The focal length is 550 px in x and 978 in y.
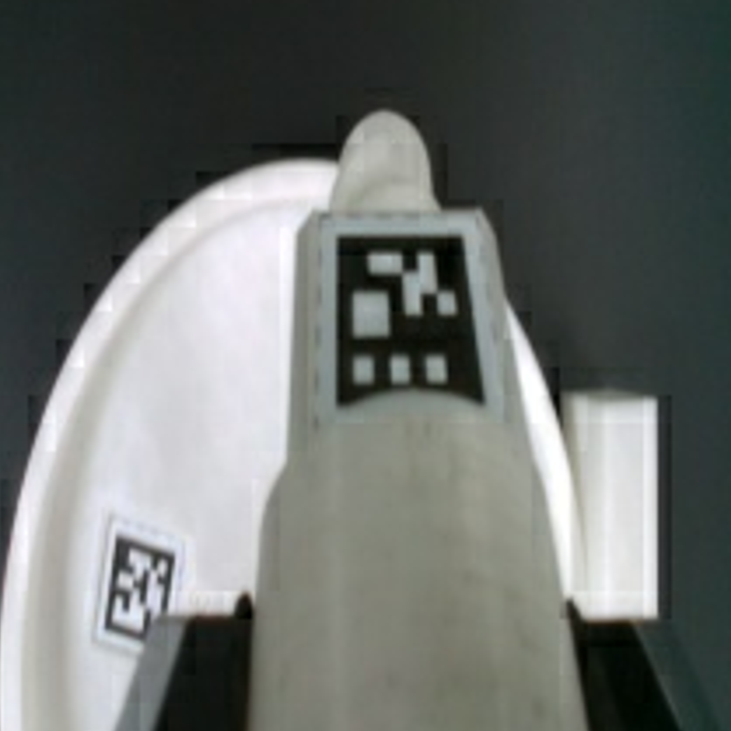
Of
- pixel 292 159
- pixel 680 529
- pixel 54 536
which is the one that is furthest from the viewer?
pixel 680 529

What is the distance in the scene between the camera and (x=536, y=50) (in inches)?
8.49

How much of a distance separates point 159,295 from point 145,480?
37mm

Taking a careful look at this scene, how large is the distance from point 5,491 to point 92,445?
34 mm

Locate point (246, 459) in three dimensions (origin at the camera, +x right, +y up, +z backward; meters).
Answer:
(-0.042, -0.019, -0.195)

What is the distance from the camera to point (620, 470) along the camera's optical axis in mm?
196

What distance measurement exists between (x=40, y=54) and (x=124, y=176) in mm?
35

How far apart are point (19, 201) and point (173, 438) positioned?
0.07 meters

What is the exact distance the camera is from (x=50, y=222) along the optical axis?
190 millimetres

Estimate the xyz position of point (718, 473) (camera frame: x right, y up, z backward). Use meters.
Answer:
(0.149, -0.026, -0.233)

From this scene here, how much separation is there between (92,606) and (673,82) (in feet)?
0.81

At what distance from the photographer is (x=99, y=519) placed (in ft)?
0.61

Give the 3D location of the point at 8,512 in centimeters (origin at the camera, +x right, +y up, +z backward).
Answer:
(-12.1, -2.8, -19.0)

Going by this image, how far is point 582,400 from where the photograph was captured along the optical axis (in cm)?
20.6

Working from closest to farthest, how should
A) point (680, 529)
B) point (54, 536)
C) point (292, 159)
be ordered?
point (54, 536) → point (292, 159) → point (680, 529)

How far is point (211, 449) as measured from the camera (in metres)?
0.19

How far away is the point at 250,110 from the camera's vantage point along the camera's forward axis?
199 mm

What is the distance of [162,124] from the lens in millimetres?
195

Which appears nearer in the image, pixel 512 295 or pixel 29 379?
pixel 29 379

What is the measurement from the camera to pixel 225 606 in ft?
0.64

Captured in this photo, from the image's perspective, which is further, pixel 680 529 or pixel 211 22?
pixel 680 529

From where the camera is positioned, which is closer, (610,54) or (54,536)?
(54,536)

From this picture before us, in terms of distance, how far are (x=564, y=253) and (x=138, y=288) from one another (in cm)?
15.8
